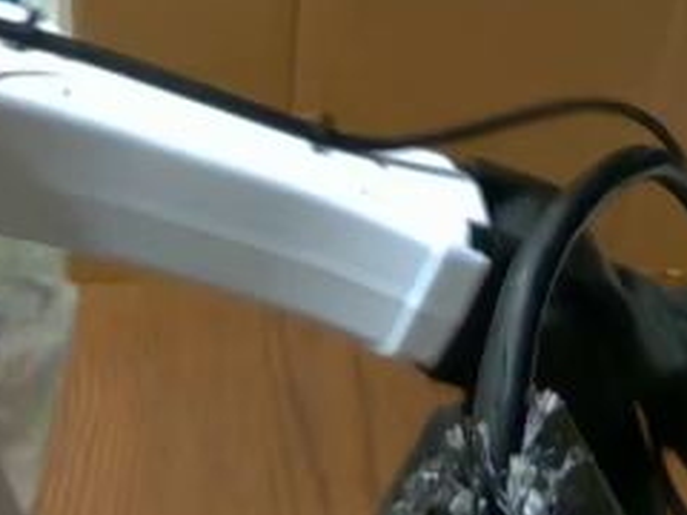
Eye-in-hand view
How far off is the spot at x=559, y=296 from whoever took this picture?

30 cm

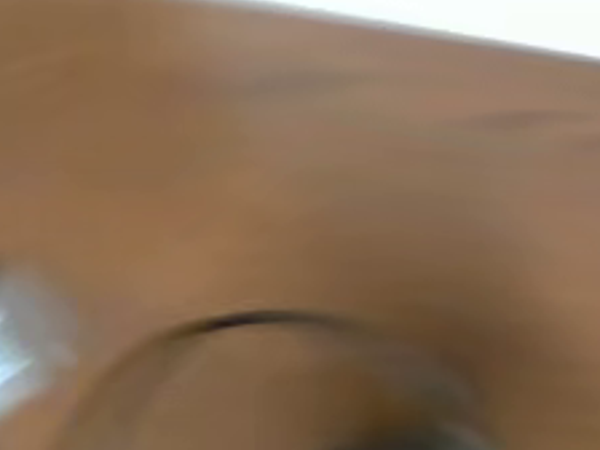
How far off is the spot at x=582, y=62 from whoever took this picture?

69 cm

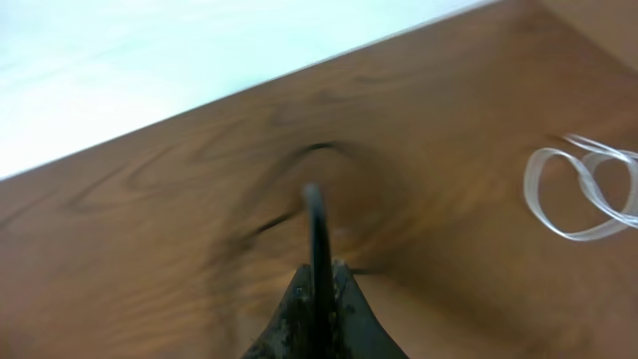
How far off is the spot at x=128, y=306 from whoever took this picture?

41 cm

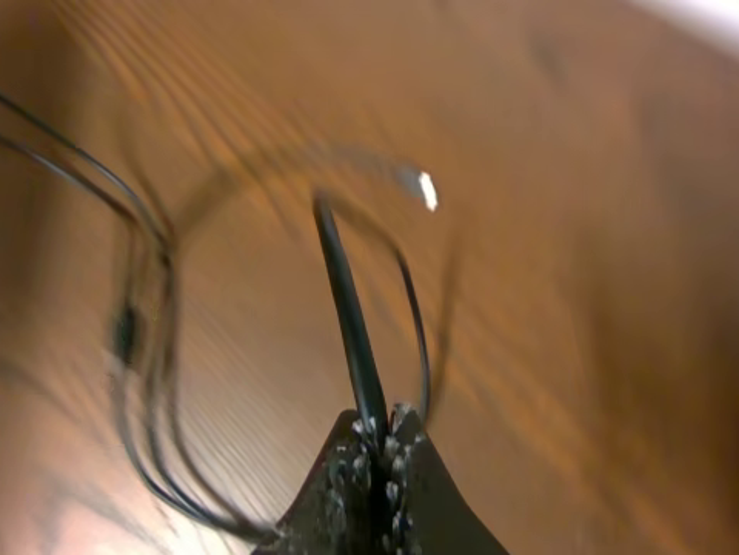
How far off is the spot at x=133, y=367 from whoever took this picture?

34 cm

